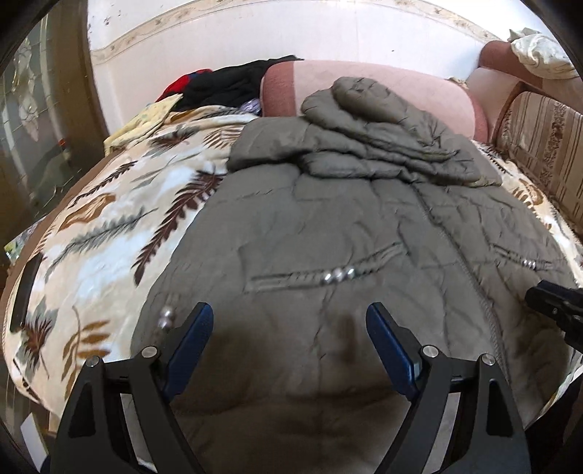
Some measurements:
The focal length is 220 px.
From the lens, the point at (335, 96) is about 321mm away.
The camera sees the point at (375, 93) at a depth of 288mm.
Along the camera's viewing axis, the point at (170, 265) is 174mm out.
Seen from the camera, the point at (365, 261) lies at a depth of 171mm.
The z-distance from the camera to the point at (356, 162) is 257mm.
